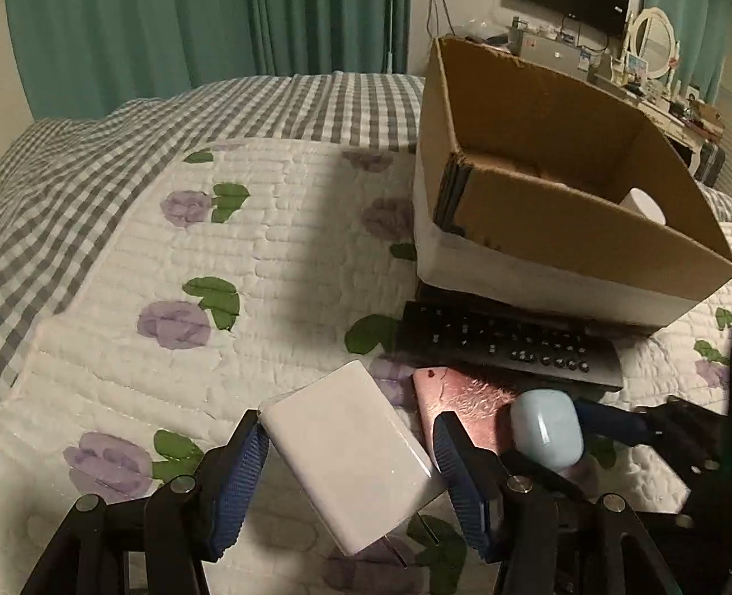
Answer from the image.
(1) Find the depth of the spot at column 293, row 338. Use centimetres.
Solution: around 19.7cm
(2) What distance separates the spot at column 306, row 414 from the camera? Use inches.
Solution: around 3.9in
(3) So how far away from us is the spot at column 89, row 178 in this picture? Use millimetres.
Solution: around 214mm
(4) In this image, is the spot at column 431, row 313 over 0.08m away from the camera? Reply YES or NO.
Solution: YES
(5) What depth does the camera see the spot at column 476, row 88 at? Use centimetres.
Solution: around 24.5cm
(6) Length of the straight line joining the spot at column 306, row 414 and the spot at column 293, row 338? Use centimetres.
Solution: around 10.1cm
